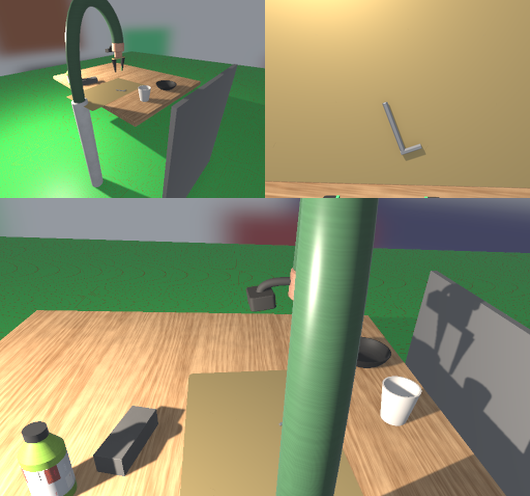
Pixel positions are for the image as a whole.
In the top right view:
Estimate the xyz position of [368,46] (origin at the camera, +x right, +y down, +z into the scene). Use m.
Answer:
(-0.033, -0.060, 0.239)

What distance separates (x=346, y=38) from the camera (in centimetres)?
23.9

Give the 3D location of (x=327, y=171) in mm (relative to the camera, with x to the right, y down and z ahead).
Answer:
(-88, 91, 265)

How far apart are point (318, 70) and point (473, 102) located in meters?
0.184

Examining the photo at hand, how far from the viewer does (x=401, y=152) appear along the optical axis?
9.92 inches

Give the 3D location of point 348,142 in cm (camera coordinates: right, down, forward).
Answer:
(-6.0, 5.4, 25.8)

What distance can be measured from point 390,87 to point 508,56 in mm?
138

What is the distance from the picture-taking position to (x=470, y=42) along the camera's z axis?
0.771 ft

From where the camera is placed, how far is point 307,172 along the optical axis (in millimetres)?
266

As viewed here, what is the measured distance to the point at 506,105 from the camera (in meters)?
0.244

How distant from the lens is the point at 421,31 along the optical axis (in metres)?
0.235

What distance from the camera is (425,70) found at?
0.792 feet

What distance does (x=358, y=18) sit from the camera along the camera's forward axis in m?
0.235

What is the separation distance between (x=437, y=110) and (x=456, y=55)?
0.221 feet

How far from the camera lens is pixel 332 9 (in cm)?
23.5

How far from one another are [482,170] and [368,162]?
14.1cm

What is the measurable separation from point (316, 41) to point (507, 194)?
0.295 m

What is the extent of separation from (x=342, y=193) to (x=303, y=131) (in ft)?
0.306
